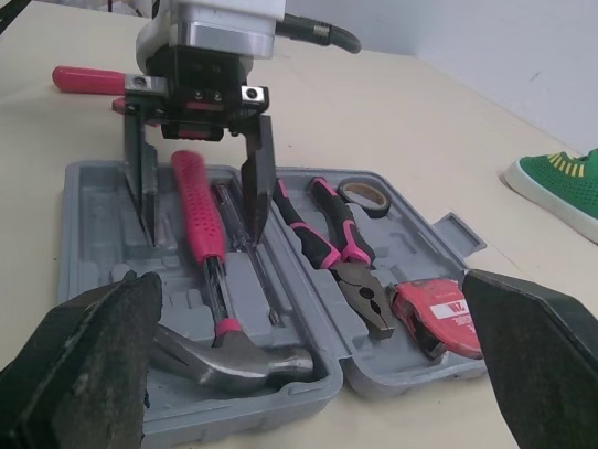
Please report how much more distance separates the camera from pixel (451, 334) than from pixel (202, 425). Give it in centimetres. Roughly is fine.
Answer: 8 cm
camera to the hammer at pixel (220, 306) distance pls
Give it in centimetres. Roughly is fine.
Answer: 21 cm
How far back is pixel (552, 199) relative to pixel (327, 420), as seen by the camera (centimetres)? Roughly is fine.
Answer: 28 cm
